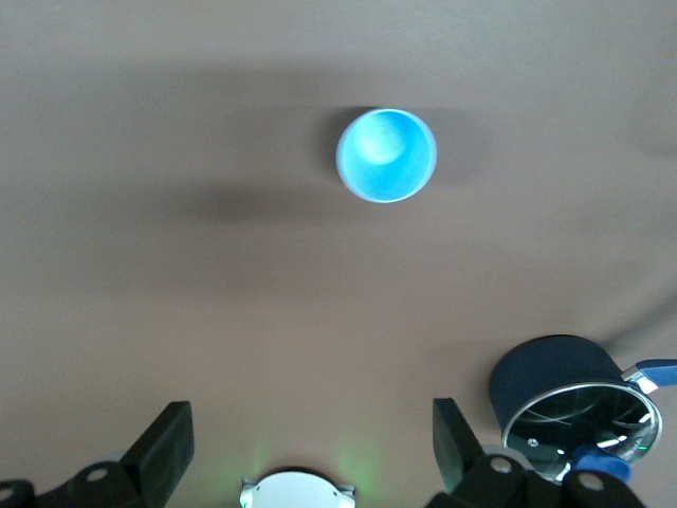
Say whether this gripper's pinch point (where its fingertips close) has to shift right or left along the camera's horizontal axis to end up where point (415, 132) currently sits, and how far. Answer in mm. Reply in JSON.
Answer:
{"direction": "right", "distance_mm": 78}

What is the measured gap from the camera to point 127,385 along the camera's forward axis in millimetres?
575

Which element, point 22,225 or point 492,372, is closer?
point 22,225

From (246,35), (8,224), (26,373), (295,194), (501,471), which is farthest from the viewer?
(26,373)

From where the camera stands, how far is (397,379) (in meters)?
0.550

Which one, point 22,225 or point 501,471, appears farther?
point 22,225

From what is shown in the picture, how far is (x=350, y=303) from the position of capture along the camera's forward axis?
1.624 ft

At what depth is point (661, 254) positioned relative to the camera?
1.472ft

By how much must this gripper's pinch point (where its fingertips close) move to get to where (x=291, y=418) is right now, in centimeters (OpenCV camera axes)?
(-6.2, 17.8, 43.1)

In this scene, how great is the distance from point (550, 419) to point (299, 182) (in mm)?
412

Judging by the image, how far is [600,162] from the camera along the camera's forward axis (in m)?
0.404

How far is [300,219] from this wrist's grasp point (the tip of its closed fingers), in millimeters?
301

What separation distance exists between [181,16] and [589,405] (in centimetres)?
60.0

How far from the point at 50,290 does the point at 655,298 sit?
2.395ft

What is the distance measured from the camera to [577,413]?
493 millimetres

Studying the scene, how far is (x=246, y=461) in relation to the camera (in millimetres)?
649

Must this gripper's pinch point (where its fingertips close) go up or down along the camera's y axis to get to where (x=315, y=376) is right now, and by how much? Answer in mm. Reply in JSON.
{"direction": "down", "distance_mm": 103}

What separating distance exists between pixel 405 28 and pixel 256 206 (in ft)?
0.738

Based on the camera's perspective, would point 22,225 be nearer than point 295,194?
No

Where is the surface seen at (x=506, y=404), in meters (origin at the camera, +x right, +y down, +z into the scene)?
(0.195, 0.176, 0.481)

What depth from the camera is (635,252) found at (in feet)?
1.472

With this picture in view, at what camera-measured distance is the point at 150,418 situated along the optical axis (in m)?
0.605

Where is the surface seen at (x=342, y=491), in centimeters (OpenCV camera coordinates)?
(0.2, 38.8, 66.8)

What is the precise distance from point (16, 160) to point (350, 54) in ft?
1.193

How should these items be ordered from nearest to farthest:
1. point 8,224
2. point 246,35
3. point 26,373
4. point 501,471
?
point 501,471 < point 246,35 < point 8,224 < point 26,373

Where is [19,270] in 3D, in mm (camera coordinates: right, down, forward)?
(-390, 18, 491)

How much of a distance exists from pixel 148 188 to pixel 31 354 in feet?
1.058
